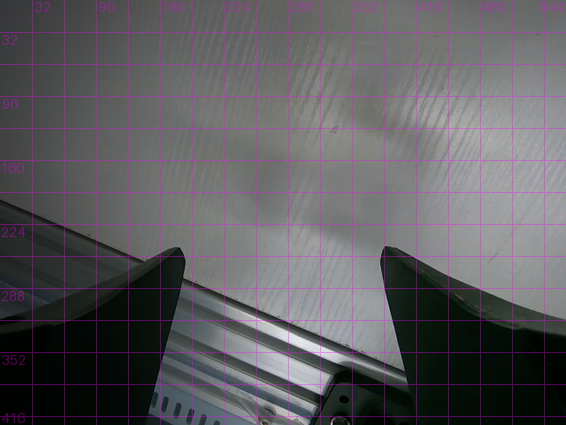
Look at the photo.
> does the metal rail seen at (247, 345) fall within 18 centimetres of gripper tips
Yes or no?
yes
